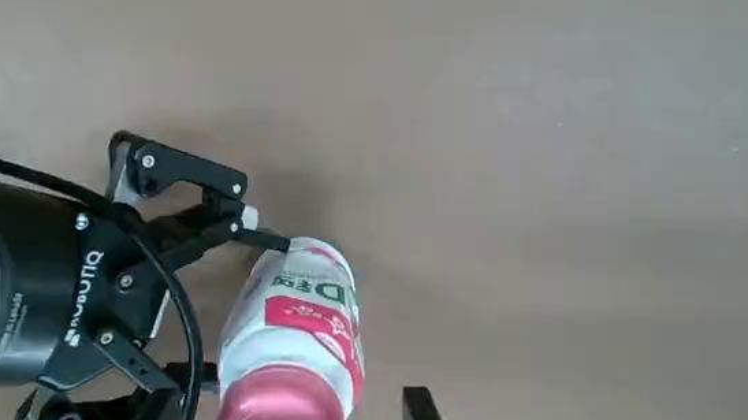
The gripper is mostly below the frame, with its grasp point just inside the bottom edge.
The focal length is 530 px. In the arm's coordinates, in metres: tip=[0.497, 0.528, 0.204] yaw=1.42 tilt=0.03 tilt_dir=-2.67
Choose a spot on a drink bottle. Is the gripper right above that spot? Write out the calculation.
Drink bottle: pixel (297, 315)
Where the gripper would land: (295, 402)
Error right in the image ~ -0.003 m
Error up in the image ~ 0.017 m
Image right, in the arm's axes = (cos(yaw), sin(yaw)) = (cos(1.42), sin(1.42)) = (0.150, 0.989)
Image up, in the arm's axes = (-sin(yaw), cos(yaw)) = (-0.989, 0.150)
Move = error right * image right + error up * image up = -0.003 * (0.150, 0.989) + 0.017 * (-0.989, 0.150) = (-0.017, 0.000) m
New position = tip + move = (0.497, 0.528) + (-0.017, 0.000) = (0.480, 0.528) m
Length of the move = sqrt((-0.017)**2 + 0.000**2) = 0.017 m
Lined up (within 0.02 m)? 0.017 < 0.02, so yes
